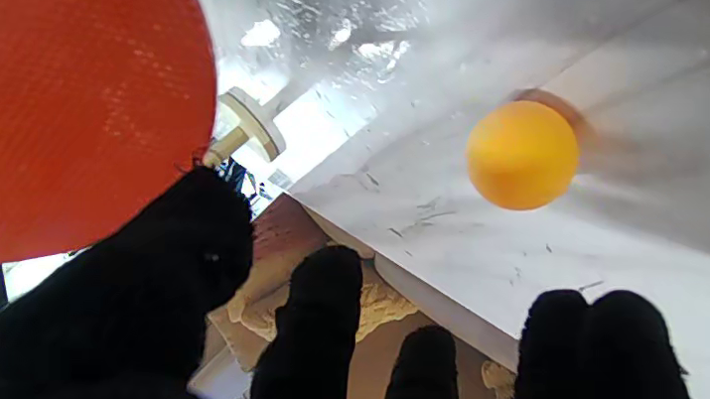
How wide is the ball at (520, 146) from the gripper's point of view? I need it in inches.
Answer:
1.5 inches
